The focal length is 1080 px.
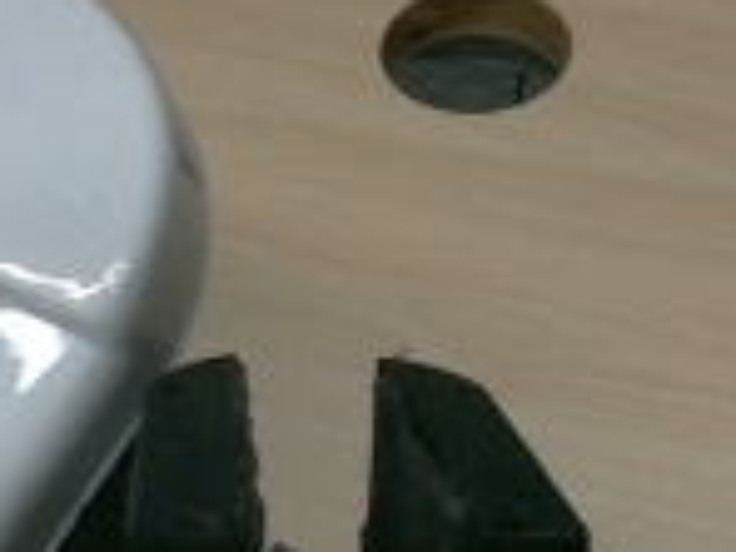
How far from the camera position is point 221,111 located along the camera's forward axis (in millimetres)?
294

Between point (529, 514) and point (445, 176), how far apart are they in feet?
0.672

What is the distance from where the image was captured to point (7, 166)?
0.120 metres

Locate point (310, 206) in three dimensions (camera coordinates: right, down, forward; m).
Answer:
(-0.015, -0.017, 0.272)

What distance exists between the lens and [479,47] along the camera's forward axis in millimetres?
320

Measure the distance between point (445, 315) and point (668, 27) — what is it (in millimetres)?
109

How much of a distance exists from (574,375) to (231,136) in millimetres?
110

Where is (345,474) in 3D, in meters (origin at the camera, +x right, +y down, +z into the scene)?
(-0.005, 0.042, 0.227)

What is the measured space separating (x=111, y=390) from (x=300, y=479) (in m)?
0.135

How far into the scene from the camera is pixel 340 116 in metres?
0.290

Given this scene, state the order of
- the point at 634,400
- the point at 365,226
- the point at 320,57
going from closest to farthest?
the point at 634,400, the point at 365,226, the point at 320,57

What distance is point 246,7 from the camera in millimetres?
319

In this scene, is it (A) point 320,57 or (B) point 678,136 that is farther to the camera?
(A) point 320,57

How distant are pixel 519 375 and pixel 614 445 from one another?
2.5cm

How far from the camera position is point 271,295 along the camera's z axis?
25.6 cm

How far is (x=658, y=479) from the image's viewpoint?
22.5 centimetres

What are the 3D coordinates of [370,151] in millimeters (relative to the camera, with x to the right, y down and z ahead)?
(0, -31, 283)

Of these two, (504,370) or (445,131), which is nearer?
(504,370)

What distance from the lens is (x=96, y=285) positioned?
102 millimetres

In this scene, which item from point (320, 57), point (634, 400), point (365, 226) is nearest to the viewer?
point (634, 400)

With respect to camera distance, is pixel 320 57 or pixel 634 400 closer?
pixel 634 400

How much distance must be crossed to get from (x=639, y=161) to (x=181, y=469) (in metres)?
0.214

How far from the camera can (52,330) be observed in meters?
0.099
